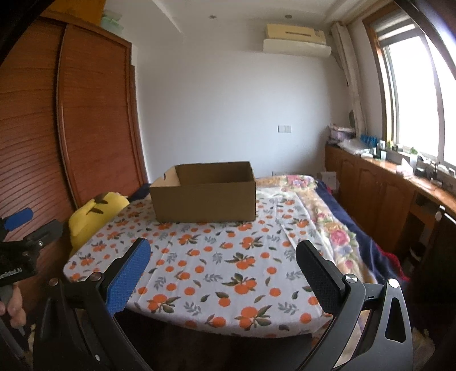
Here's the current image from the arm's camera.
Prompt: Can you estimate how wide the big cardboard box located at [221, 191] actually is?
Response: 29.0 cm

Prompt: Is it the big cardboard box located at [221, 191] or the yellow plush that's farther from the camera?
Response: The yellow plush

